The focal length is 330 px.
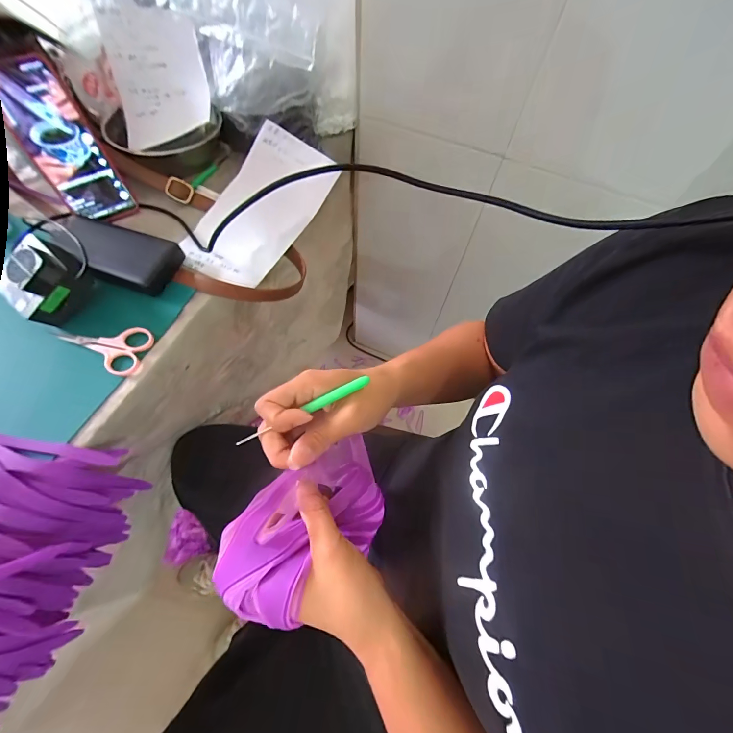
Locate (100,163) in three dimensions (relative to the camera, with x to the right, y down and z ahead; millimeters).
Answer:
(-343, -262, 419)

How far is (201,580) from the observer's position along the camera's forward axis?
0.812 meters

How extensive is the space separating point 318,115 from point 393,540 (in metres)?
0.647

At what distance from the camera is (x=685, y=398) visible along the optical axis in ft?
0.596

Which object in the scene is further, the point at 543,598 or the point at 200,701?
the point at 200,701

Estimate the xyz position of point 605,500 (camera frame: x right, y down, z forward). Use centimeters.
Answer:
(14.3, 8.0, 19.4)

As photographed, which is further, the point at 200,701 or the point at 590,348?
the point at 200,701

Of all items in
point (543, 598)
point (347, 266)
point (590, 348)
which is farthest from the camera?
point (347, 266)

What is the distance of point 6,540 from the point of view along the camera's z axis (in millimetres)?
274

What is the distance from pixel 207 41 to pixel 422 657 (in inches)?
27.83

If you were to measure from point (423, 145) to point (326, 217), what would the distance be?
0.200m

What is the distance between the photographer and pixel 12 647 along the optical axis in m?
0.262

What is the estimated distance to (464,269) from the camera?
82.6 cm

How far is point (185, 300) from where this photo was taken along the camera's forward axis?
398 mm

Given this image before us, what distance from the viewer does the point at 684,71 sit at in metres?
0.462

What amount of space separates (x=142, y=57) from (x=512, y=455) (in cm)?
70.4

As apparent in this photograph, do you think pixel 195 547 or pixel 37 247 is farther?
pixel 195 547

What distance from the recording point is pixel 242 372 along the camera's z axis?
1.872 ft

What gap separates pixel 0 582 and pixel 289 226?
459mm

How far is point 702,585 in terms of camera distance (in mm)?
159

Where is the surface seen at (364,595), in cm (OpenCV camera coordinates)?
(-0.2, 15.8, 22.5)

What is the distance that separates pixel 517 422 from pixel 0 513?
43.4 cm

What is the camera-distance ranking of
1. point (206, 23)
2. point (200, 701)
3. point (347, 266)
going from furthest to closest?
point (347, 266)
point (200, 701)
point (206, 23)
